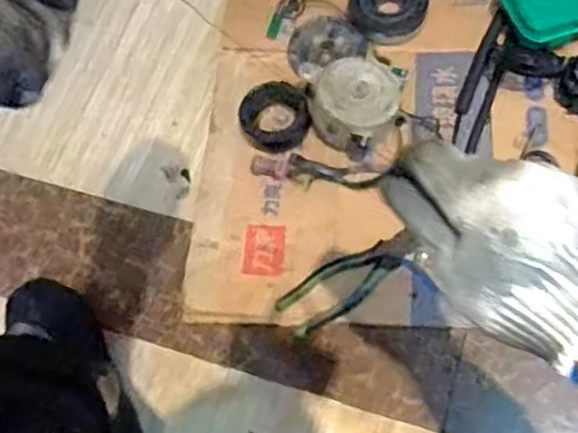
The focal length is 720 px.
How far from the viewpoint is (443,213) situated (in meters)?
0.332

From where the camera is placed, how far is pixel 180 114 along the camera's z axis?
3.157 feet

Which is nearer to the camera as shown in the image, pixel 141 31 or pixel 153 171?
pixel 153 171

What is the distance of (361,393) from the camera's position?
31.39 inches

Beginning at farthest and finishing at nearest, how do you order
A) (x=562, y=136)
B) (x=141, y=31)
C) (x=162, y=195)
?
(x=141, y=31) → (x=162, y=195) → (x=562, y=136)

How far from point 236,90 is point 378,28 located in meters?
0.205

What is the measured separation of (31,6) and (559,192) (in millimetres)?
247

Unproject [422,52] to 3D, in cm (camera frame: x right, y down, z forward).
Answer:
(17.9, -21.8, 92.8)

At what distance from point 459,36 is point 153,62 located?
424 millimetres

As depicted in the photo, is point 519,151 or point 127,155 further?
point 127,155

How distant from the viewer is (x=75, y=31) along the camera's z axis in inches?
41.00

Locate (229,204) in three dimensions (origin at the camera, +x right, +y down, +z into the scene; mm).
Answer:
(-69, -16, 881)

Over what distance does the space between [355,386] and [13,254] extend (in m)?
0.462

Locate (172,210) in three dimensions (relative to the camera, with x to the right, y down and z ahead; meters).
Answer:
(-0.140, -0.009, 0.899)

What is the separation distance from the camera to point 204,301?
848 millimetres

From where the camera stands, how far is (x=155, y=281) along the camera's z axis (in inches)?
34.50

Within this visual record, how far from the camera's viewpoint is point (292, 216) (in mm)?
866

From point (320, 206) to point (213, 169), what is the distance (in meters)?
0.148

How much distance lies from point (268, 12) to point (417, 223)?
0.704 metres

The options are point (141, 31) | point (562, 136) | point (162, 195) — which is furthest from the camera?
point (141, 31)

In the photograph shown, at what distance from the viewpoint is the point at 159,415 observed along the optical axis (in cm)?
82.6

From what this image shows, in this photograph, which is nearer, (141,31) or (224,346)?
(224,346)

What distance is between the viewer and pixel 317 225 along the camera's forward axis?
851mm
